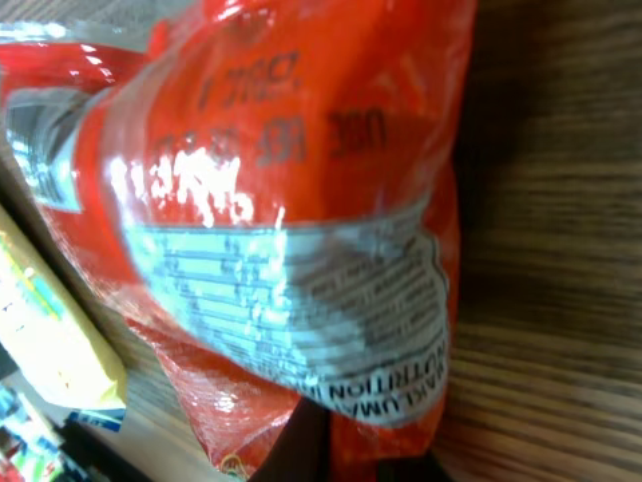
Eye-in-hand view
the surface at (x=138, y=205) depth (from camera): 6 centimeters.
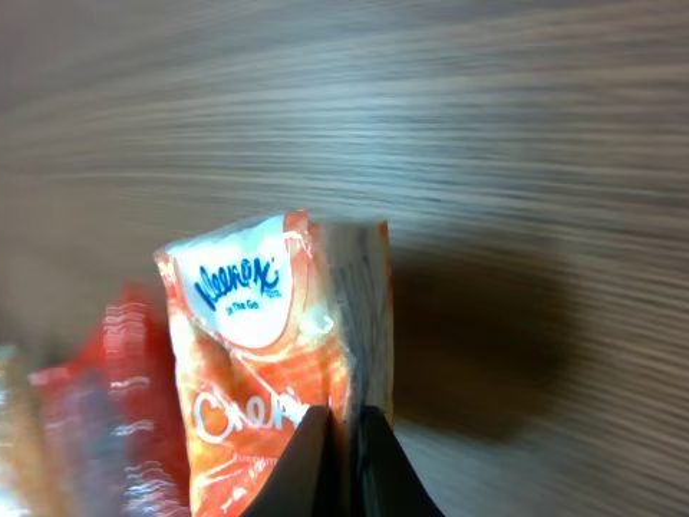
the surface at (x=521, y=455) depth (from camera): 11 centimeters.
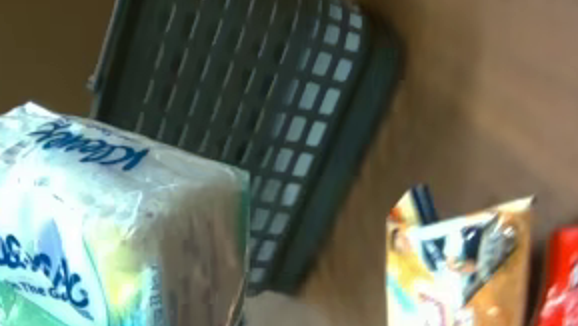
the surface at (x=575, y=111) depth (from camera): 41 centimeters.
